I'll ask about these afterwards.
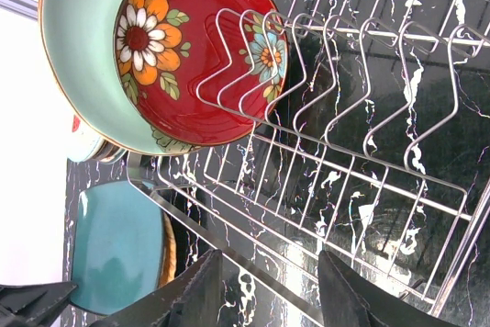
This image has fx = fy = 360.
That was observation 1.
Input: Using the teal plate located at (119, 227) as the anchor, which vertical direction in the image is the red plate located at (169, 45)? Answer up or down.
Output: up
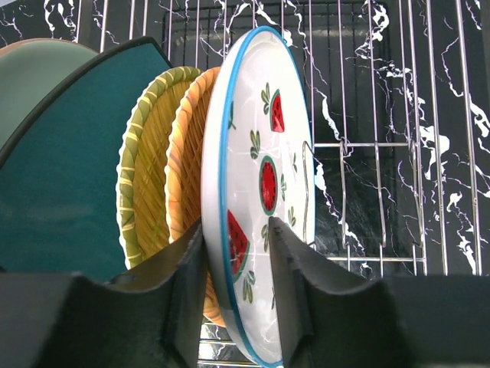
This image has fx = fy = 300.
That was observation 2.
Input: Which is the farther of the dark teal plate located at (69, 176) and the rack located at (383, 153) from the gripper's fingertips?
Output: the rack
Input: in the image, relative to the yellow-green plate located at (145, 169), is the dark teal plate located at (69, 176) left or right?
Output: left
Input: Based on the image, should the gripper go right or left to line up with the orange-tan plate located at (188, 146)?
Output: left
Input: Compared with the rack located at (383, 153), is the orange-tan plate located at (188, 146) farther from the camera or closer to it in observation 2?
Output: closer
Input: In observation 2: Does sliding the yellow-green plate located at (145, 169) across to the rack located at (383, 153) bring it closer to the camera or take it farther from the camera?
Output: farther
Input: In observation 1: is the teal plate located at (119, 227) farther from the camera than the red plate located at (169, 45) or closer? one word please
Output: farther
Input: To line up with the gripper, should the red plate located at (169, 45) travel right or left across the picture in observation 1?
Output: right
